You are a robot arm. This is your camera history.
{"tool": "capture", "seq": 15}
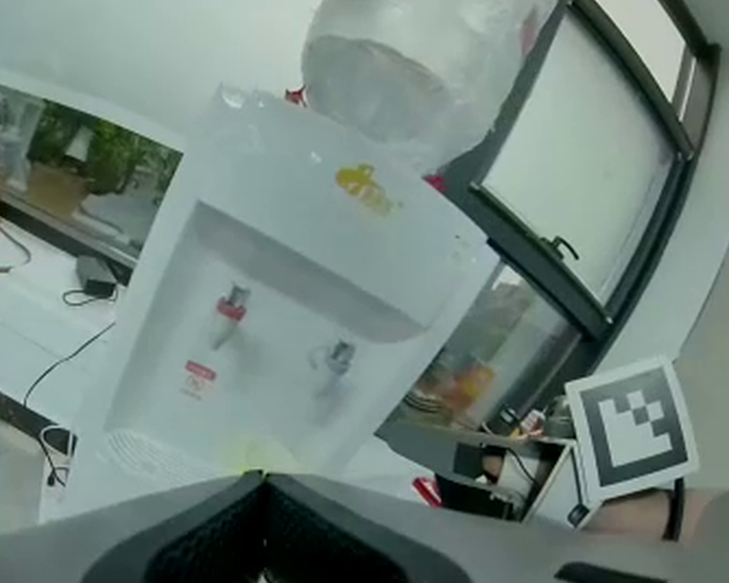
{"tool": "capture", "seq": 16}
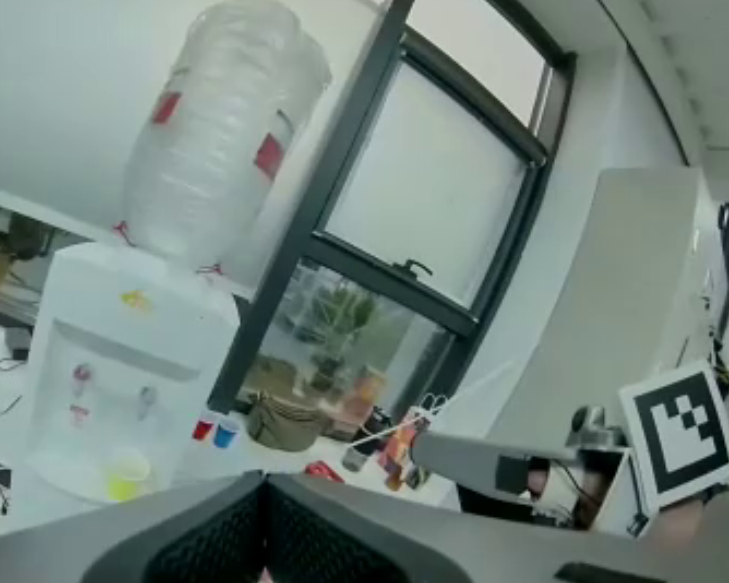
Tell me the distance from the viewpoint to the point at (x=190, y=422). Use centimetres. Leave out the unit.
46.4
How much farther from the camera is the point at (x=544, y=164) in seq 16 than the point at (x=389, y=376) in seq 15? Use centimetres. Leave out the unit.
118.9
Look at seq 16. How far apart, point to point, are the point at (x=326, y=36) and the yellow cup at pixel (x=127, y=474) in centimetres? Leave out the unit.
141.8
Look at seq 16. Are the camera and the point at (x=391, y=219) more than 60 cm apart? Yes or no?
Yes
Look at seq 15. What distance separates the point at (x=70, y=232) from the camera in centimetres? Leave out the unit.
68.2
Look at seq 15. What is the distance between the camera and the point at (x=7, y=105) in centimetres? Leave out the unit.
55.9
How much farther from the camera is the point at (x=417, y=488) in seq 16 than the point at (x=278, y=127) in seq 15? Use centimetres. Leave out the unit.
99.7
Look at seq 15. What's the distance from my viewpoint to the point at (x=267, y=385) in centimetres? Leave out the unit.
33.7
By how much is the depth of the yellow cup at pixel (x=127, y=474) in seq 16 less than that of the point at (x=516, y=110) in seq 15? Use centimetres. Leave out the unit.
52.0
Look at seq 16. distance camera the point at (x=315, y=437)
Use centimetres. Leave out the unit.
108.2
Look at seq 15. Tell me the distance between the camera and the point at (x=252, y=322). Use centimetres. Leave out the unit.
31.4
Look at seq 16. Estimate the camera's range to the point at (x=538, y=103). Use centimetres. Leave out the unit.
157.2
